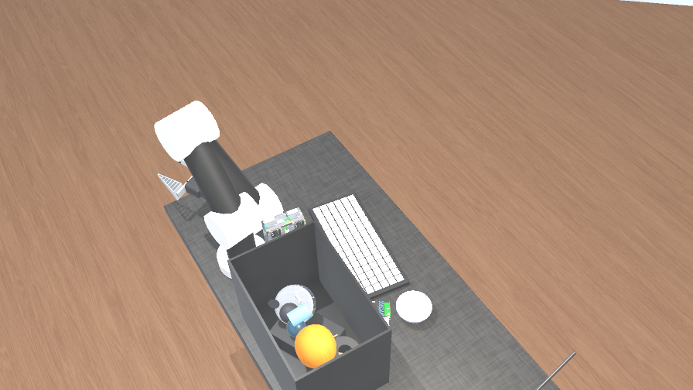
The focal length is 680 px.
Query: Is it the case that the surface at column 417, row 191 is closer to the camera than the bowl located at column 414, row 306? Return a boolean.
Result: False
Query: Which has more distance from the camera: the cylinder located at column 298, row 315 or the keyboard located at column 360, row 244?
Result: keyboard
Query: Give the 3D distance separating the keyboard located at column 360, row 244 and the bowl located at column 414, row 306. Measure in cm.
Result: 21
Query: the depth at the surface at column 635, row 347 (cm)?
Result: 243
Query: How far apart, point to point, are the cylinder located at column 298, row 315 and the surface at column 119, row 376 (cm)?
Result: 134
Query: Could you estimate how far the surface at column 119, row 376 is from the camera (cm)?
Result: 240
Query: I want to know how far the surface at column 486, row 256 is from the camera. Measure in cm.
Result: 270
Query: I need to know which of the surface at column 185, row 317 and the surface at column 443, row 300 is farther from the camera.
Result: surface at column 185, row 317
